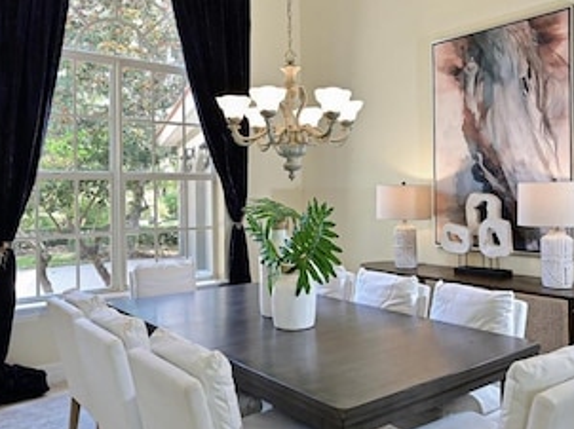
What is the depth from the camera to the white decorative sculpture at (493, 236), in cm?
381.8
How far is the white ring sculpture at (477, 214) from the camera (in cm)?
396.3
